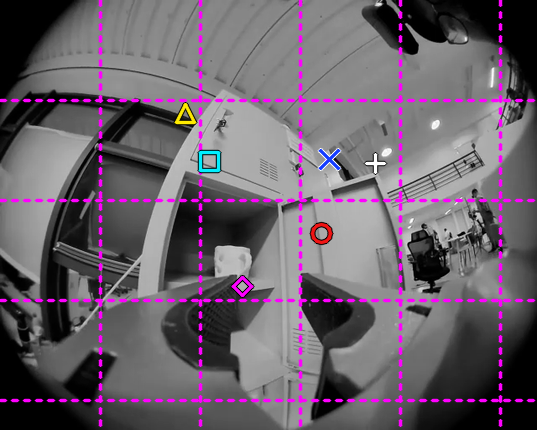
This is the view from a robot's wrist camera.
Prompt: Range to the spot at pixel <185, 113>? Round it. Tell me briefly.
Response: Somewhere near 100 cm.

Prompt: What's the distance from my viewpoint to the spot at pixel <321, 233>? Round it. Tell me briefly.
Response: 26 cm.

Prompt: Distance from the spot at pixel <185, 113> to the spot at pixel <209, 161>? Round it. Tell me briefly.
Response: Looks like 144 cm.

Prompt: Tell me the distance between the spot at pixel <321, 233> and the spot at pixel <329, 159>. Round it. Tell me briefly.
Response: Around 295 cm, point to point.

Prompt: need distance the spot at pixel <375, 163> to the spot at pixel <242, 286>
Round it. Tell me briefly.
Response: ~696 cm

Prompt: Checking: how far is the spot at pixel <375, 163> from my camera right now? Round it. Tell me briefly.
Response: Approximately 456 cm.

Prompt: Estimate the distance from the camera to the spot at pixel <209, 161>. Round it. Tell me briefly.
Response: The camera is 26 cm from the spot at pixel <209, 161>.

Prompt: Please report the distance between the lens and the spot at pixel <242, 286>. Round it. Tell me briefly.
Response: About 27 cm from the camera.

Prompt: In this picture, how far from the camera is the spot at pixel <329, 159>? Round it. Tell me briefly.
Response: Somewhere near 259 cm.

